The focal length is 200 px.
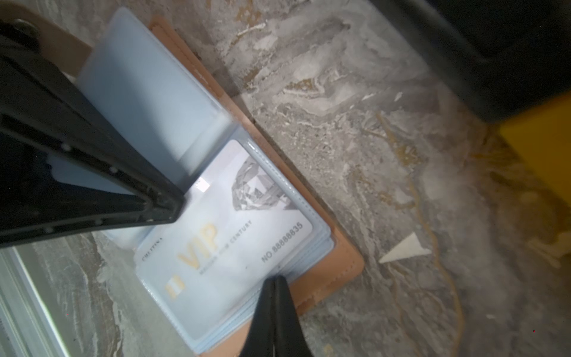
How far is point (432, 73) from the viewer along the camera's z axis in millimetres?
82

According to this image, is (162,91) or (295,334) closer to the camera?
(295,334)

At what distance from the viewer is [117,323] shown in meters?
0.14

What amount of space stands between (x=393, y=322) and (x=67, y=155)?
14.2 cm

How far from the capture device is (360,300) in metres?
0.09

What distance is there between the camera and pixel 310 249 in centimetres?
8.9

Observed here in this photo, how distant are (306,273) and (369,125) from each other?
0.229ft

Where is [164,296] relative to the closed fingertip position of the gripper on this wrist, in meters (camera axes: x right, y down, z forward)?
(-0.059, 0.009, 0.010)

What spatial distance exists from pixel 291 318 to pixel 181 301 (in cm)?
6.6

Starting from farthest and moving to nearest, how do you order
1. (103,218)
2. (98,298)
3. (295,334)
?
(98,298) > (103,218) > (295,334)

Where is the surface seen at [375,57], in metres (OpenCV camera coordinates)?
(0.044, -0.048, 0.087)

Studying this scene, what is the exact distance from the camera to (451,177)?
0.266 ft

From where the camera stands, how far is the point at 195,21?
0.11 m

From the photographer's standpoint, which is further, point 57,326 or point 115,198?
point 57,326

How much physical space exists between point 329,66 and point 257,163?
2.10 inches

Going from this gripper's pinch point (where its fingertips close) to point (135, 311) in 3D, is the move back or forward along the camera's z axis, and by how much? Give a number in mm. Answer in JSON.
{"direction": "forward", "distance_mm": 36}

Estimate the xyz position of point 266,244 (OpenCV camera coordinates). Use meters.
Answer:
(-0.004, 0.029, 0.091)

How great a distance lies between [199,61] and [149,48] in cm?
2.6

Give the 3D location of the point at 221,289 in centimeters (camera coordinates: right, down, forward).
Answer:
(-2.6, 5.1, 9.7)

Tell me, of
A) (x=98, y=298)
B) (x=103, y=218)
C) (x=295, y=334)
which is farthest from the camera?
(x=98, y=298)

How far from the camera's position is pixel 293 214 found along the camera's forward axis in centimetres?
8.8

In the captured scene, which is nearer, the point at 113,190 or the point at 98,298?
the point at 113,190

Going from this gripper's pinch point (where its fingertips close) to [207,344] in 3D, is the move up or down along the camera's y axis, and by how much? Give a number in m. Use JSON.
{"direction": "down", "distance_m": 0.032}

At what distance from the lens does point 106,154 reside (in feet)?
0.24

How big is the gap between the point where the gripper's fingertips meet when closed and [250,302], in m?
0.01

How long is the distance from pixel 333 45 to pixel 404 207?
7.5 cm

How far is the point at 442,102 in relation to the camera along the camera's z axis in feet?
0.27
